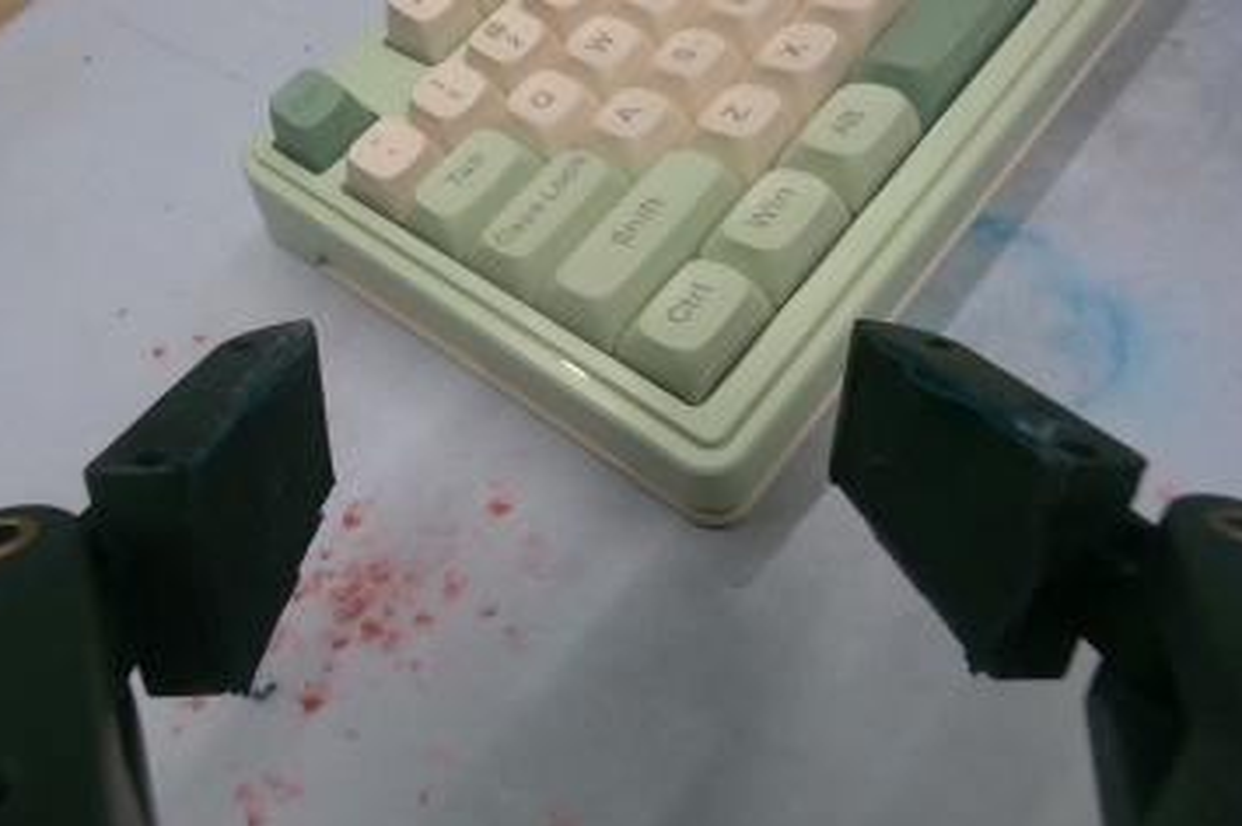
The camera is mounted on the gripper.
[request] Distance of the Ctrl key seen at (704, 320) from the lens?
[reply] 4.9 inches
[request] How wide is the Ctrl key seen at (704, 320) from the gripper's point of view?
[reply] 0.9 inches
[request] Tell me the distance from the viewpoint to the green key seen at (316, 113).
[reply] 6.5 inches
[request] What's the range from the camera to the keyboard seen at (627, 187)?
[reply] 5.7 inches
